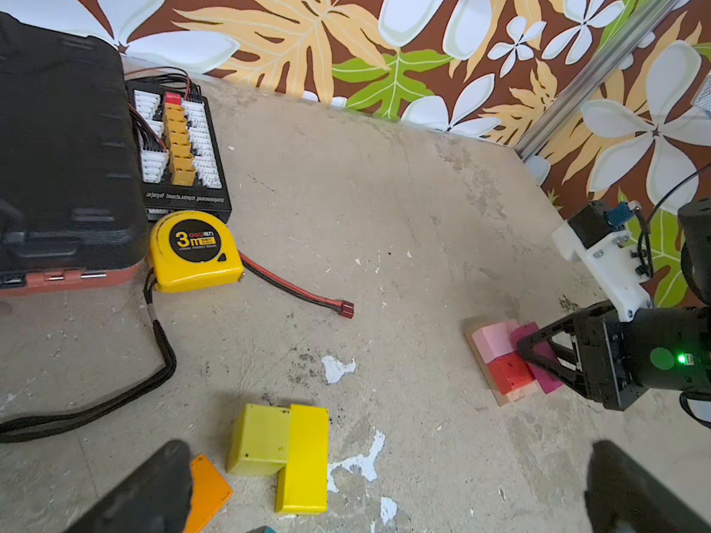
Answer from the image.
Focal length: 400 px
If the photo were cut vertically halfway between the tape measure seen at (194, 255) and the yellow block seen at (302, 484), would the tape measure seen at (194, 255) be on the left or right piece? left
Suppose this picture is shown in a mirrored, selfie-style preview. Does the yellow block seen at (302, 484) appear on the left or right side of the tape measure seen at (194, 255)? left
